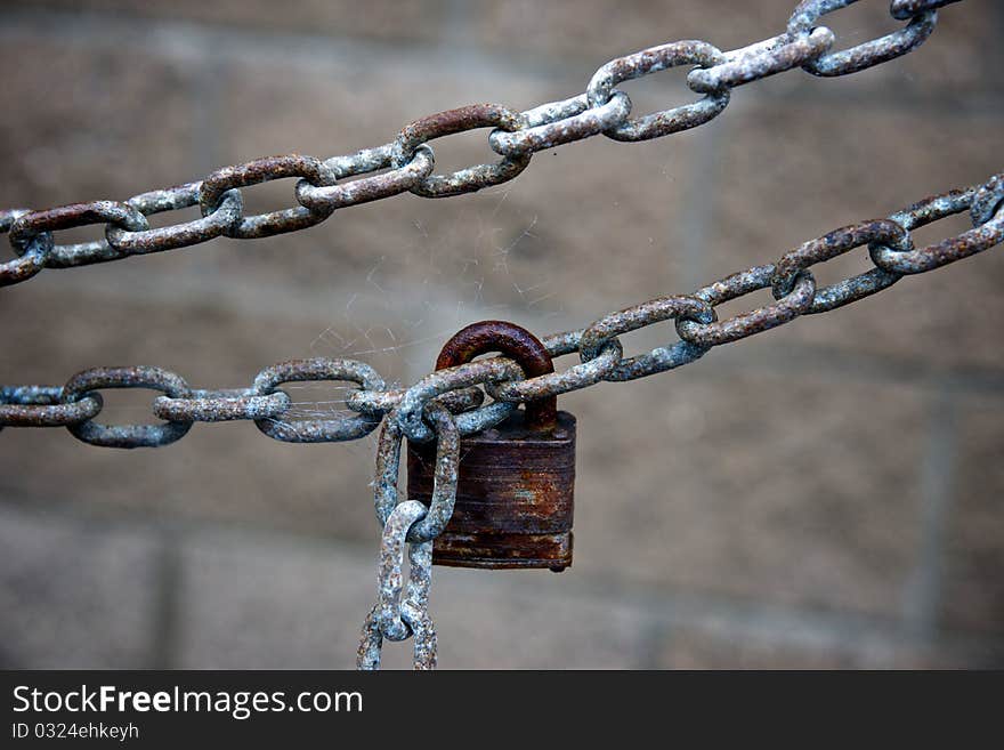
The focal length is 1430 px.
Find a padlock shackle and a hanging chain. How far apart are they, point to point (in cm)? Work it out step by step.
Padlock shackle: pixel (511, 349), depth ~ 40.9 cm
Hanging chain: pixel (415, 538), depth ~ 39.6 cm
Gap in the image plane ~ 5.9 cm
Depth gap = 40.9 - 39.6 = 1.3 cm
Distance = sqrt(gap in the image plane**2 + depth gap**2) = sqrt(5.9**2 + 1.3**2) = 6.0 cm
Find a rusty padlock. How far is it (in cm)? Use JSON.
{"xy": [505, 469], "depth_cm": 43.2}
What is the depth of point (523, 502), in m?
0.434
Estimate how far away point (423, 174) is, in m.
0.388
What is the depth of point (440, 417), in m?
0.398
